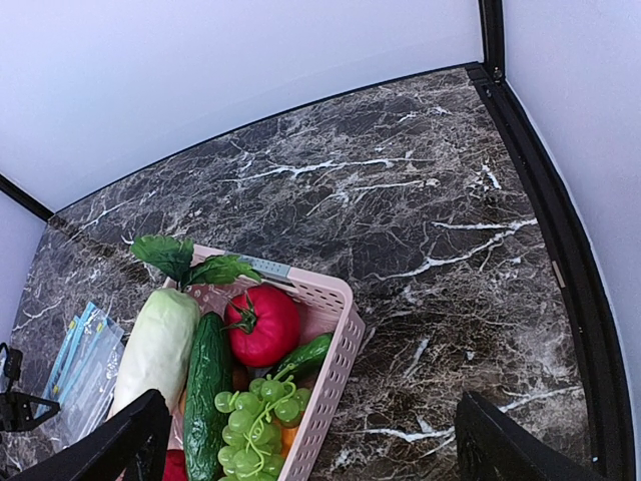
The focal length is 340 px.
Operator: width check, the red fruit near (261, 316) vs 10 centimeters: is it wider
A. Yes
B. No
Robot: B.
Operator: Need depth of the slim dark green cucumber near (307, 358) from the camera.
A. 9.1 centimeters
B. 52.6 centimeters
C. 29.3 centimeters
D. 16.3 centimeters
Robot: C.
